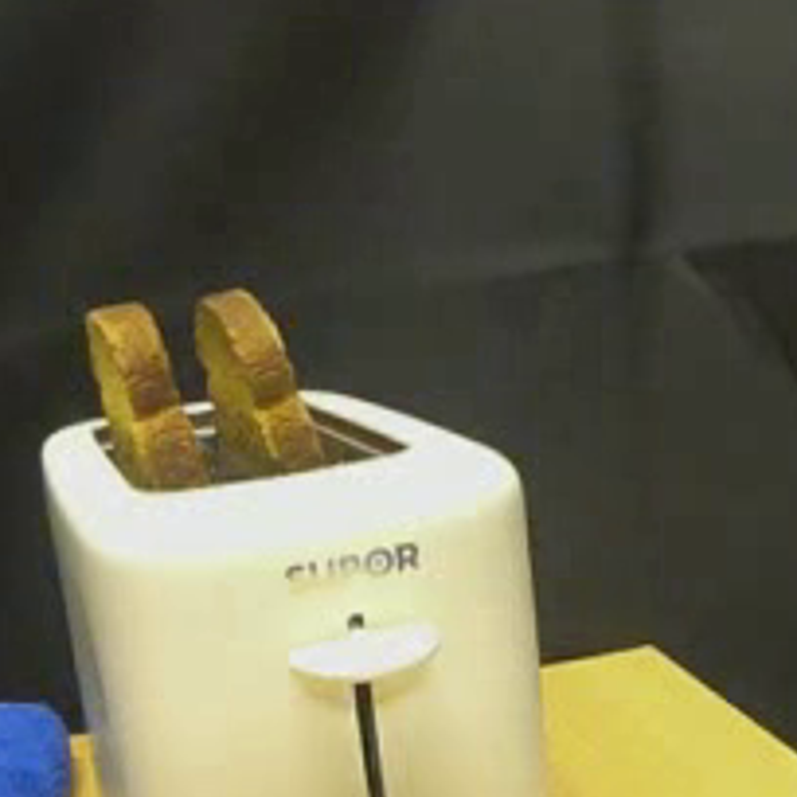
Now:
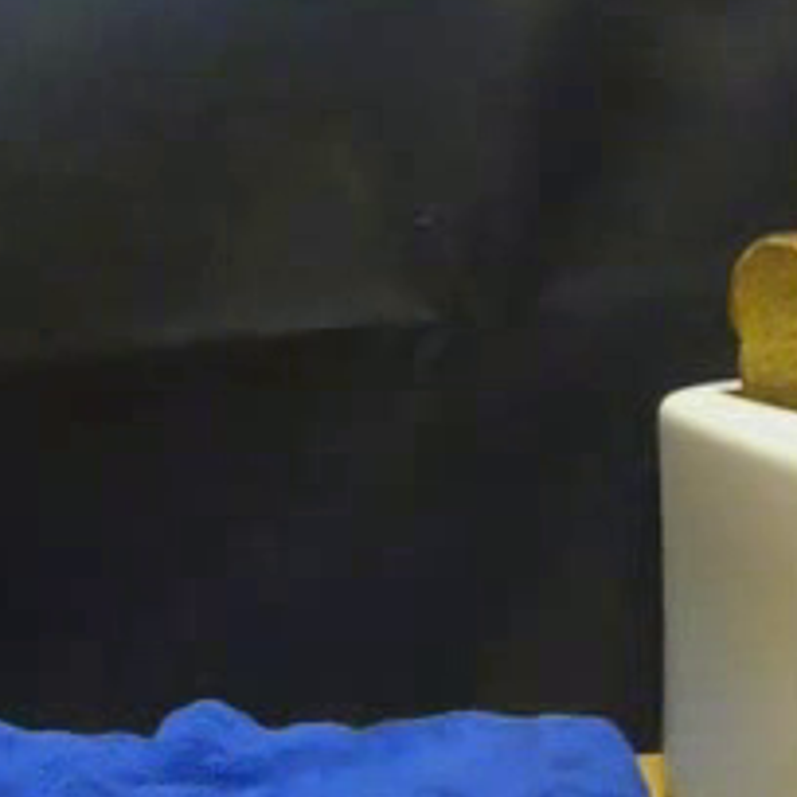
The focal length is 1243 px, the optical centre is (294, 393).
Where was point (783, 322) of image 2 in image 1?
[113, 379]
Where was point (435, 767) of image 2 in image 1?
out of view
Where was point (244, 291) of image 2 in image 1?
out of view
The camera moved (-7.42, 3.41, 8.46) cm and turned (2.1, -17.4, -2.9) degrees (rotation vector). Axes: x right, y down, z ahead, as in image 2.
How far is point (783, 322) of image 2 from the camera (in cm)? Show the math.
Same point in image 1: (113, 379)
Lens distortion: too large to triangulate
Depth ≈ 34.2 cm
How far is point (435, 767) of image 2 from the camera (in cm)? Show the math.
Same point in image 1: out of view, so can't triangulate
Depth ≈ 39.9 cm
